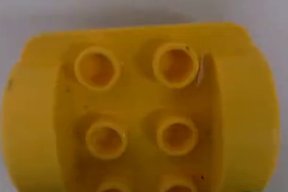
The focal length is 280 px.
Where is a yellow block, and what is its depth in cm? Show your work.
Position in the image: (139, 98)
Edges: (2, 150), (278, 150)
Size in pixels = 278 - 2 = 276 px
Real size ~ 5.8 cm
Distance from the camera = focal length * real size / size in pixels = 280 * 5.8 / 276 = 5.9 cm
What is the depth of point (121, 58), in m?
0.061
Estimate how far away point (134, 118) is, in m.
0.064
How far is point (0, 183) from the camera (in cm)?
10.6
